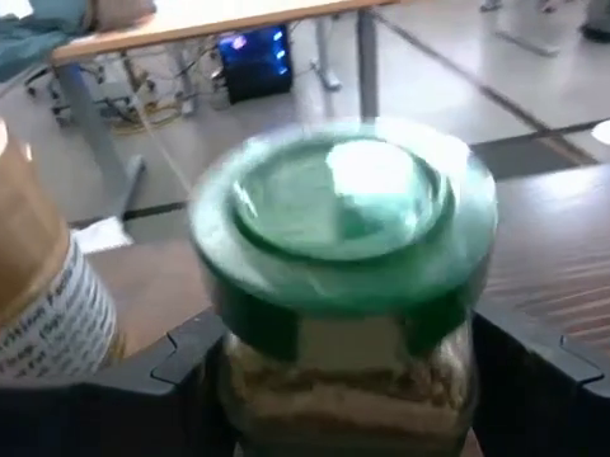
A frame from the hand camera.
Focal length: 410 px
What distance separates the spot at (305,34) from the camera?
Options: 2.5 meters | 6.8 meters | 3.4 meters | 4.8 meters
3.4 meters
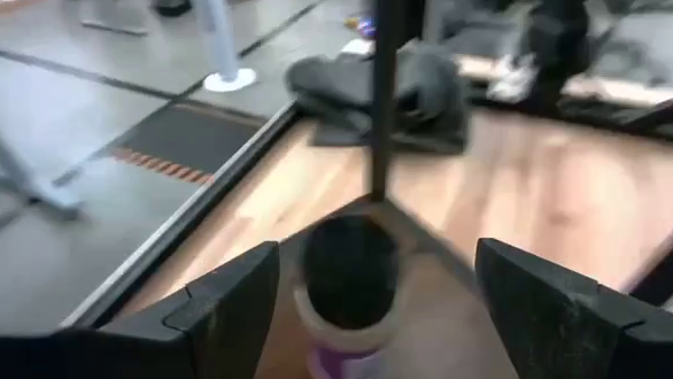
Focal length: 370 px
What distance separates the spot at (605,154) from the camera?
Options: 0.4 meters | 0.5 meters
0.5 meters
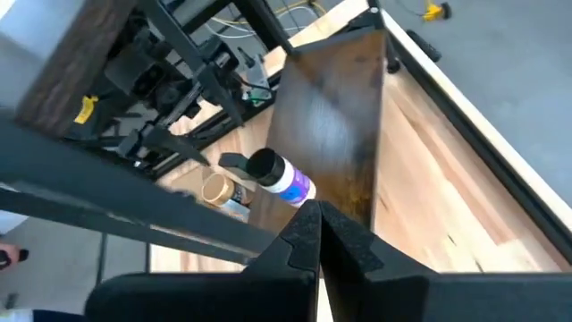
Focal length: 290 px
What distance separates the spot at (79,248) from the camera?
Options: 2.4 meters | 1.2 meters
2.4 meters
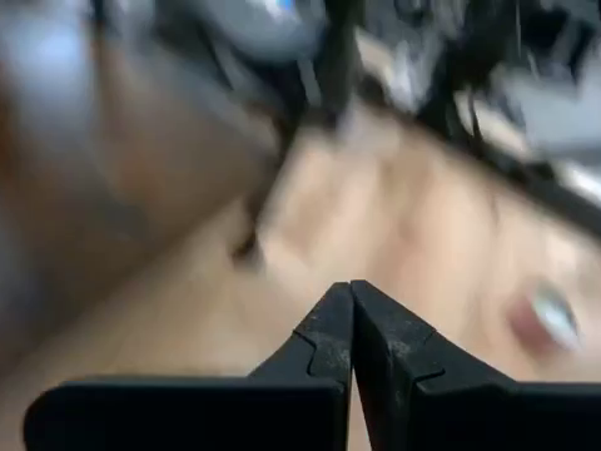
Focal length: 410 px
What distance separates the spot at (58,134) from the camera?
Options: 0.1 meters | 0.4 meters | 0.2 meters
0.4 meters
